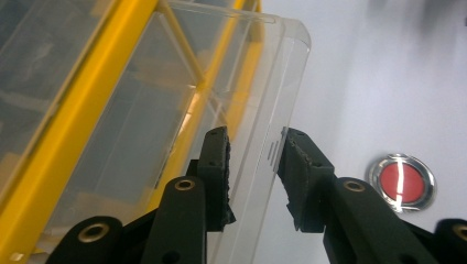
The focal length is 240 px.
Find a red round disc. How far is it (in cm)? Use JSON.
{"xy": [409, 188], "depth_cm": 24.9}
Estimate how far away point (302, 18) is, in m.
0.345
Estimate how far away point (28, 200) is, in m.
0.081
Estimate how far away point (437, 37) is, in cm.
30.1
